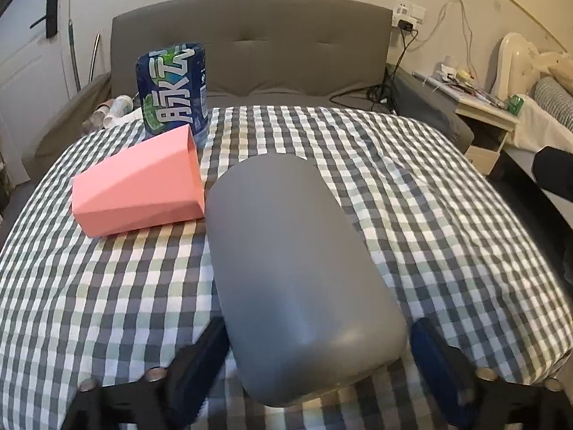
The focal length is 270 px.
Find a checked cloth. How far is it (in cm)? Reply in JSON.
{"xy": [437, 222], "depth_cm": 21.2}
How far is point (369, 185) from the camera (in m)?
0.226
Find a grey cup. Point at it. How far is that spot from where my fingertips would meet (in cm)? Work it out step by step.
Where the fingertips would meet: at (319, 318), depth ≈ 13.1 cm
Grey cup: at (296, 273), depth ≈ 8.6 cm
Forward = object depth - fingertip depth = 8.6 - 13.1 = -4.5 cm
Right of the fingertips ≈ -0.7 cm
Down from the fingertips ≈ -2.7 cm
Total distance = √(forward² + right² + down²) = √((-4.5)² + (-0.7)² + (-2.7)²) = 5.3 cm
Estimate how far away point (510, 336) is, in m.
0.152
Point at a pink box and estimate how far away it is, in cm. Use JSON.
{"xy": [136, 187], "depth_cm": 13.3}
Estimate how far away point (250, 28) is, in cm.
70.4
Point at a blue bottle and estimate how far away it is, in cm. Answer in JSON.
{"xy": [172, 84], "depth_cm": 17.0}
